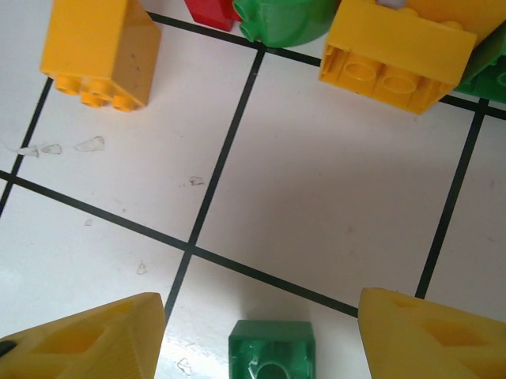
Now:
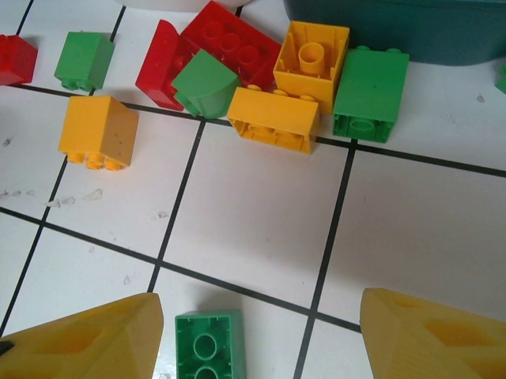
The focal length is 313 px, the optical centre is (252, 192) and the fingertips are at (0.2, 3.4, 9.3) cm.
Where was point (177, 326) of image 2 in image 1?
[231, 349]
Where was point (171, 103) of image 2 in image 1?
[217, 17]
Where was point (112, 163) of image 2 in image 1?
[123, 98]
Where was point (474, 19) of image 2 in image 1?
out of view
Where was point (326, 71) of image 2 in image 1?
out of view
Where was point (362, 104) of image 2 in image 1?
out of view
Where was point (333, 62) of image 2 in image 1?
out of view
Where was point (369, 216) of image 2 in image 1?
[496, 209]
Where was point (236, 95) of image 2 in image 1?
[344, 9]
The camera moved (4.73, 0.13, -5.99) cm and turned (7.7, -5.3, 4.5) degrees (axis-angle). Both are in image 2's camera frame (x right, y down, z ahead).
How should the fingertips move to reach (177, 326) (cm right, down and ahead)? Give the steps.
Same point in image 1: (231, 349)
Lens distortion: small
Without the rotation = (231, 349) rotated by (-7.7, 5.3, -4.5) degrees = (275, 406)
Disparity in x = 275 - 177 = 98 px
Pixels from centre = 275 - 252 = 23 px
Depth = (focal length · move right - pixels from centre · move ahead) / disparity = (313 · 4.73 - 23 · (-5.99)) / 98 = (1480.49 - (-137.77)) / 98 = 1618.26 / 98 = 16.5 cm
Right of the camera = (x - centre x) · depth / focal length = (177 - 252) · 16.5 / 313 = -4.0 cm
Down from the camera = (y - centre y) · depth / focal length = (326 - 192) · 16.5 / 313 = 7.1 cm
From the fingertips = (right, down, depth) - fingertips = (-4.0, 7.1, 16.5) - (0.2, 3.4, 9.3) = (-4.2, 3.7, 7.2) cm
If I closed now, would that point be between the fingertips? no
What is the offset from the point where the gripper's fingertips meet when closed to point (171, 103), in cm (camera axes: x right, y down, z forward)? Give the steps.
Same point in image 1: (217, 17)
Lens distortion: small
Without the rotation = (217, 17) rotated by (-7.7, 5.3, -4.5) degrees = (236, 72)
Disparity in x = 236 - 171 = 65 px
Pixels from centre = 236 - 252 = -16 px
Depth = (focal length · move right - pixels from centre · move ahead) / disparity = (313 · 4.73 - (-16) · (-5.99)) / 65 = (1480.49 - 95.84) / 65 = 1384.65 / 65 = 21.3 cm
Right of the camera = (x - centre x) · depth / focal length = (171 - 252) · 21.3 / 313 = -5.5 cm
Down from the camera = (y - centre y) · depth / focal length = (103 - 192) · 21.3 / 313 = -6.1 cm
From the fingertips = (right, down, depth) - fingertips = (-5.5, -6.1, 21.3) - (0.2, 3.4, 9.3) = (-5.7, -9.5, 12.0) cm
If I closed now, would that point be between the fingertips? no
